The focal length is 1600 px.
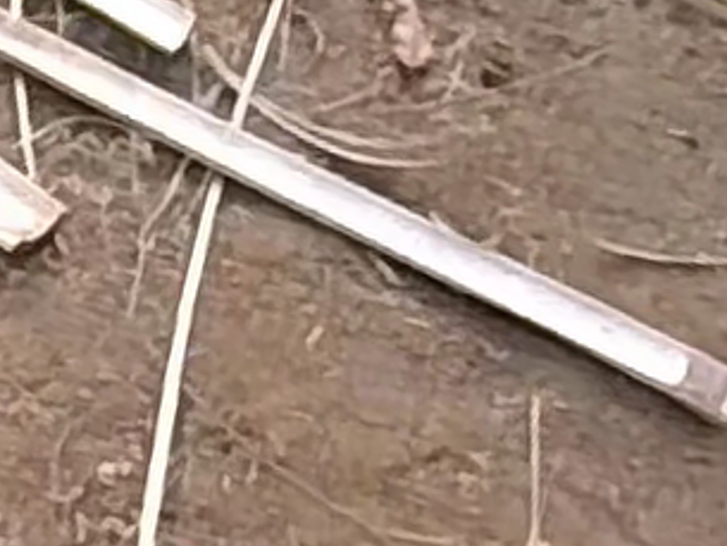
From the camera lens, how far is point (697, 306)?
875 millimetres

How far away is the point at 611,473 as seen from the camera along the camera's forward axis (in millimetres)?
829

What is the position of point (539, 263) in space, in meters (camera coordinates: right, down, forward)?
(0.091, -0.006, 0.871)

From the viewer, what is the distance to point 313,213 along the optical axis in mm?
858

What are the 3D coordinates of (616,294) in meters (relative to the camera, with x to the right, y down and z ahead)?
(0.130, 0.011, 0.870)

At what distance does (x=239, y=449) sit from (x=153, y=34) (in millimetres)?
246

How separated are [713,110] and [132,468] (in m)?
0.383

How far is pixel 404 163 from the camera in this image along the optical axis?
882 millimetres

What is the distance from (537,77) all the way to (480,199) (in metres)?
0.086

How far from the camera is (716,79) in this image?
930mm

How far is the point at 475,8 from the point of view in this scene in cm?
93.3

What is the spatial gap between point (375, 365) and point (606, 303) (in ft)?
0.424

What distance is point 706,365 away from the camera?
2.729ft

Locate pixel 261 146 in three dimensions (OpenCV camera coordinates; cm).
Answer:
(-5.5, -6.8, 85.5)

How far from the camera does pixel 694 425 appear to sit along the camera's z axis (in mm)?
844

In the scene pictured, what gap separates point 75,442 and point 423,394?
177 mm

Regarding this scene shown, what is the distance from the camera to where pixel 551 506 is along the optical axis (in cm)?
81.7
